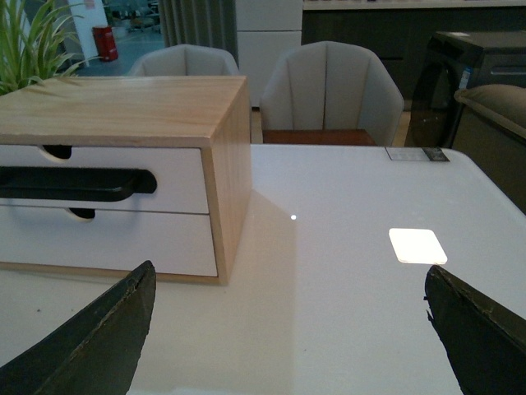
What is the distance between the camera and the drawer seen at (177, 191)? approximately 0.357 metres
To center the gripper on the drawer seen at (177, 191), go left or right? left
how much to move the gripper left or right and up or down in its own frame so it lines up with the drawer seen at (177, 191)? left 0.102 metres, down 0.100 metres
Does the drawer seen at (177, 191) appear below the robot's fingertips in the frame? no
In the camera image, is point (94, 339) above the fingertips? no
